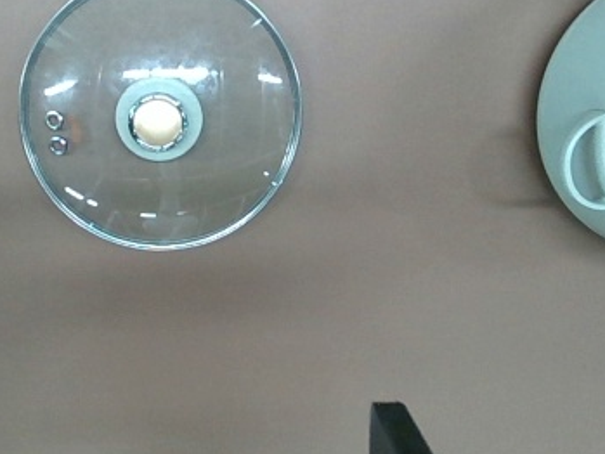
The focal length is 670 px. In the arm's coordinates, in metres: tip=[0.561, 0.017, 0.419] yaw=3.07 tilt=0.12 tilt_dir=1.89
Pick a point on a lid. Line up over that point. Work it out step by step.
Lid: pixel (160, 90)
Going straight down, the gripper lands at: (182, 144)
Offset right in the picture ≈ -0.017 m
Offset up in the picture ≈ 0.044 m
Picture right, in the arm's axes = (cos(yaw), sin(yaw)) = (cos(3.07), sin(3.07)) = (-0.997, 0.072)
Picture up, in the arm's axes = (-sin(yaw), cos(yaw)) = (-0.072, -0.997)
Move = offset right × picture right + offset up × picture up = -0.017 × (-0.997, 0.072) + 0.044 × (-0.072, -0.997) = (0.014, -0.045) m
Goal = tip + move = (0.561, 0.017) + (0.014, -0.045) = (0.575, -0.028) m
Distance to move = √(0.014² + (-0.045)²) = 0.047 m
Lined up to begin with (within 0.02 m)? 0.047 ≥ 0.02, so no
